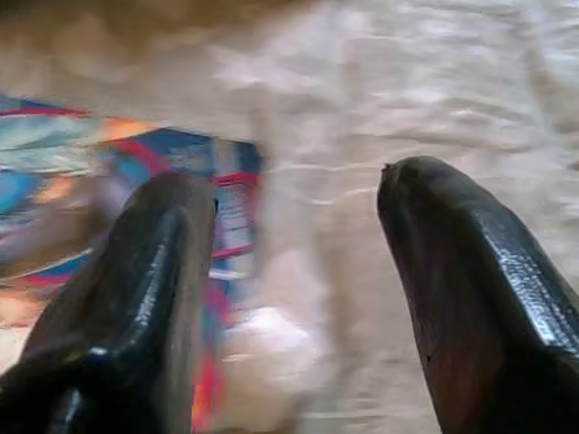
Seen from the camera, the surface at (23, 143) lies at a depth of 24 cm.
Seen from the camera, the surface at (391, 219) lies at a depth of 10 cm.
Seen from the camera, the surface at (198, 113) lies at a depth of 27 cm.
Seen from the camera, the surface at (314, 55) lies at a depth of 31 cm.
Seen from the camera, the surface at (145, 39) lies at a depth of 29 cm.
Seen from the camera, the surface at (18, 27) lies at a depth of 28 cm.
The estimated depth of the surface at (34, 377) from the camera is 6 cm.
